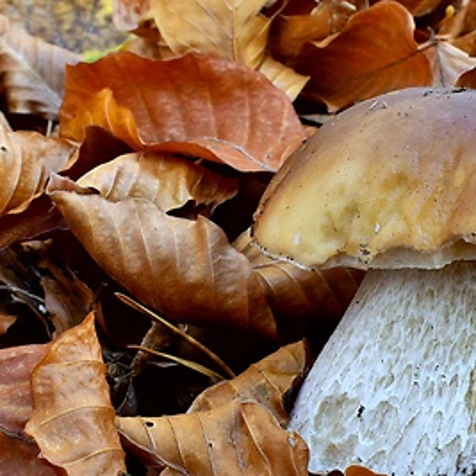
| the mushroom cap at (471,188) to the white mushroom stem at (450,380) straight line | 5.2 cm |
